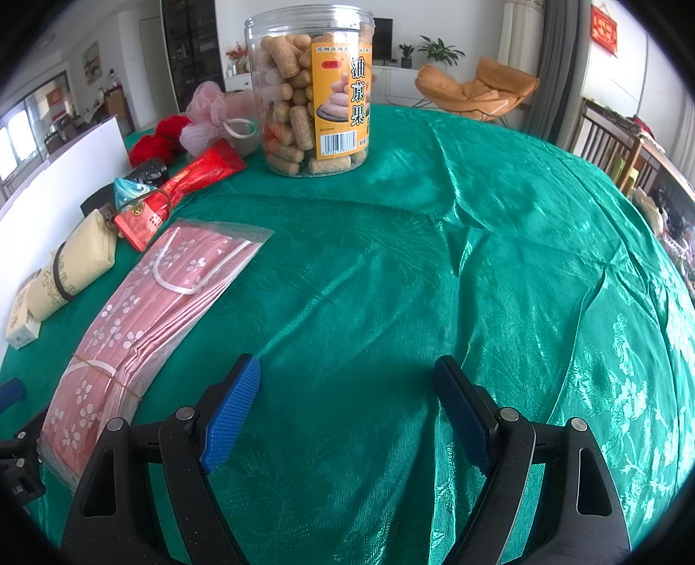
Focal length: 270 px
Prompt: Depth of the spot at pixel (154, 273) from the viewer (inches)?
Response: 5.1 in

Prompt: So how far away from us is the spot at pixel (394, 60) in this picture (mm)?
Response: 1866 mm

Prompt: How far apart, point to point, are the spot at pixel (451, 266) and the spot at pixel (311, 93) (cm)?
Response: 15.9 cm

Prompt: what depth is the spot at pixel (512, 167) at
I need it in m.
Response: 0.254 m

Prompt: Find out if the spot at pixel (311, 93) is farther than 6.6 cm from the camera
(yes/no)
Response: yes

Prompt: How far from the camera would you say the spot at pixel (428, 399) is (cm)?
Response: 10.6 cm

